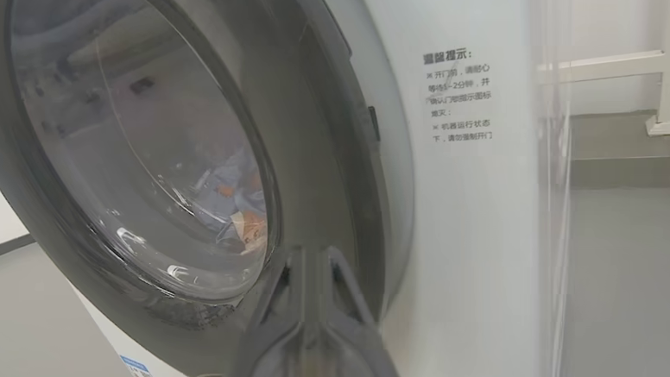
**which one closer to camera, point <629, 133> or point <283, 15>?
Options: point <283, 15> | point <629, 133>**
point <283, 15>

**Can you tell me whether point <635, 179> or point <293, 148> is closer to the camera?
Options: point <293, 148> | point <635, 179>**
point <293, 148>

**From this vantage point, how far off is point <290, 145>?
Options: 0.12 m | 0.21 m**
0.21 m

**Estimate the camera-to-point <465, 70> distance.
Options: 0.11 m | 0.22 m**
0.22 m

